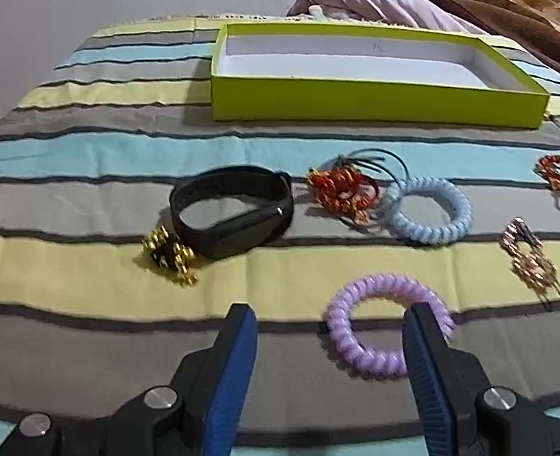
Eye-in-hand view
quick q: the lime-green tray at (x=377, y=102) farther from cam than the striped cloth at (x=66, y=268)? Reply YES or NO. YES
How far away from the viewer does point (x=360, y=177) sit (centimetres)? 24.7 centimetres
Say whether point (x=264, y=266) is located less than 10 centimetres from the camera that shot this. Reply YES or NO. NO
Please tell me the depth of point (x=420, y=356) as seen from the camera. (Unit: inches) 3.8 inches
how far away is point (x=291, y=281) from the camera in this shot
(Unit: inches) 7.8 inches
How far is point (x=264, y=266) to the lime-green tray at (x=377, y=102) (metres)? 0.165 metres
